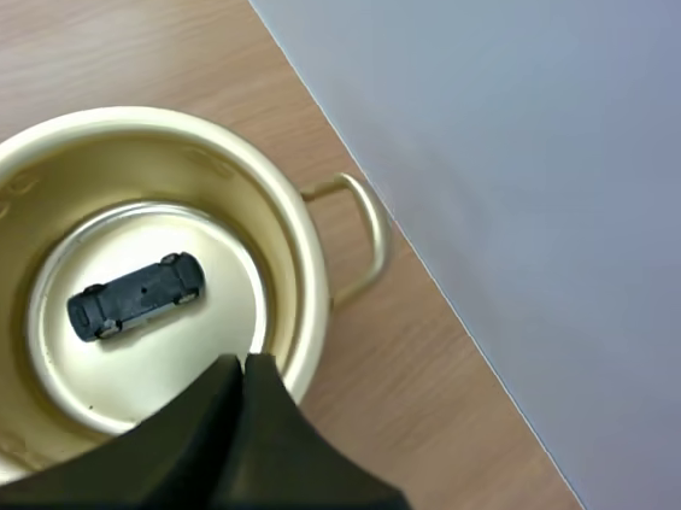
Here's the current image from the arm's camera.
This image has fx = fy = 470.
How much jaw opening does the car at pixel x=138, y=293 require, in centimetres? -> 2.5 centimetres
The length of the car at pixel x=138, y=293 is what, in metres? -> 0.068 metres
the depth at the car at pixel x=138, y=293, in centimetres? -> 23.9 centimetres
